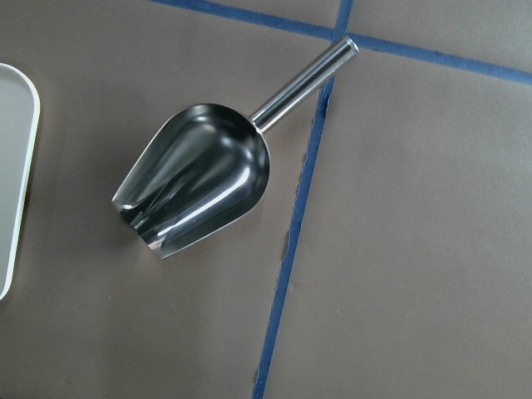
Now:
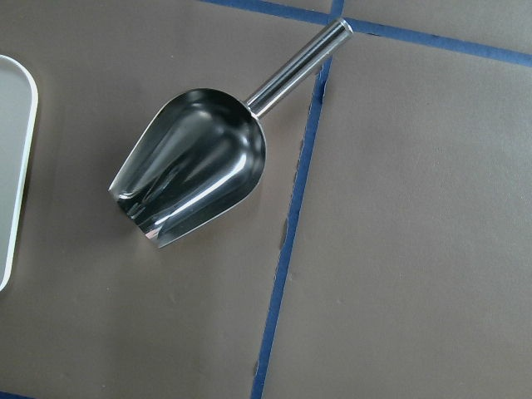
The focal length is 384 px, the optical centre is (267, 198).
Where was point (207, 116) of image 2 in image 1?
[212, 130]
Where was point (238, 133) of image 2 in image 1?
[242, 146]
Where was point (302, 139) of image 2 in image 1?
[305, 152]
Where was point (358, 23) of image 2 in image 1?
[363, 39]
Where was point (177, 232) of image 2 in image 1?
[180, 243]
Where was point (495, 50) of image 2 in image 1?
[497, 67]
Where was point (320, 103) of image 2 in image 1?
[323, 117]
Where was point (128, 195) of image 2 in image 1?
[131, 205]
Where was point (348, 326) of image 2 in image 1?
[347, 336]
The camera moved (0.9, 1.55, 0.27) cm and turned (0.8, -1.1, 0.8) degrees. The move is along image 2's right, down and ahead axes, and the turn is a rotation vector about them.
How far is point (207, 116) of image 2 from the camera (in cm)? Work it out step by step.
Match in image 1: (212, 130)
Lens distortion: small
With the camera's turn undone = (212, 130) rotated by (-0.8, 1.1, -0.8) degrees = (219, 136)
Parallax in y = 136 − 116 = 20 px
Pixels from centre = 136 − 198 = -62 px
Depth = (focal length × move down − pixels from centre × move ahead) ÷ parallax = (384 × 1.55 − (-62) × 0.27) ÷ 20 = (595.2 − (-16.74)) ÷ 20 = 611.94 ÷ 20 = 30.6 cm
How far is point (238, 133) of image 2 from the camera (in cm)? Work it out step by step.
Match in image 1: (242, 146)
Lens distortion: small
With the camera's turn undone = (242, 146) rotated by (-0.8, 1.1, -0.8) degrees = (249, 152)
Parallax in y = 152 − 133 = 19 px
Pixels from centre = 152 − 198 = -46 px
Depth = (focal length × move down − pixels from centre × move ahead) ÷ parallax = (384 × 1.55 − (-46) × 0.27) ÷ 19 = (595.2 − (-12.42)) ÷ 19 = 607.62 ÷ 19 = 32.0 cm
